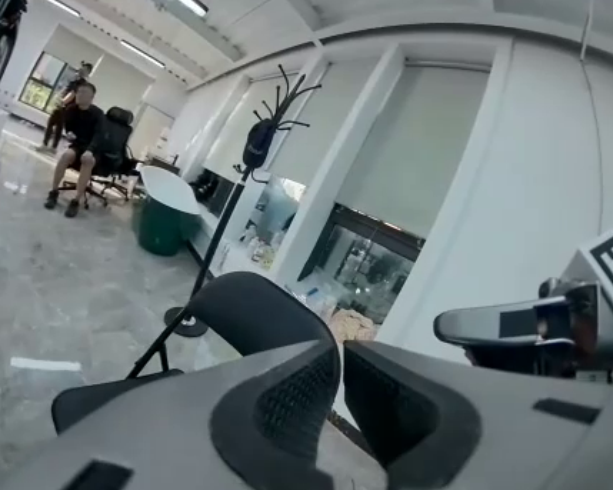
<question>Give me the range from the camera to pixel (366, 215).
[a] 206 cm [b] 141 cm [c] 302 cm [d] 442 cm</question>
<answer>[b] 141 cm</answer>
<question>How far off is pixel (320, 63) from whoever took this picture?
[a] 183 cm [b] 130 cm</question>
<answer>[a] 183 cm</answer>
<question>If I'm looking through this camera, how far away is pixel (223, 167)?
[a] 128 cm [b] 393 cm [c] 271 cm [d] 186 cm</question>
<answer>[c] 271 cm</answer>
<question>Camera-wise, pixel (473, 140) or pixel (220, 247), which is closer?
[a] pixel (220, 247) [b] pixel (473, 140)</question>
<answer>[b] pixel (473, 140)</answer>
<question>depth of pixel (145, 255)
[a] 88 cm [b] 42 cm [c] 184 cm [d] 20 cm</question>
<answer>[c] 184 cm</answer>
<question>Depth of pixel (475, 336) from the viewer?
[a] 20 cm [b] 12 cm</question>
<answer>[b] 12 cm</answer>
